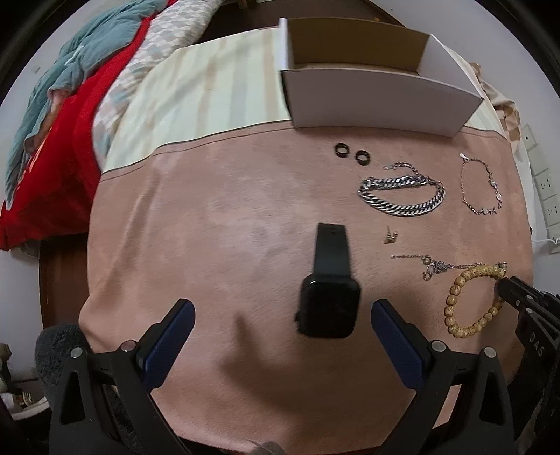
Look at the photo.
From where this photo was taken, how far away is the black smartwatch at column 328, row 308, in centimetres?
10.7

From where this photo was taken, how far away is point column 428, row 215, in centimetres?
15.0

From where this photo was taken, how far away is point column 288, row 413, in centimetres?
13.5

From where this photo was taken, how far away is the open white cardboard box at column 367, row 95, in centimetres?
13.3

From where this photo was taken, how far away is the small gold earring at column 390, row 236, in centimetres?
15.1

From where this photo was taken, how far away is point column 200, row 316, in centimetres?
16.0

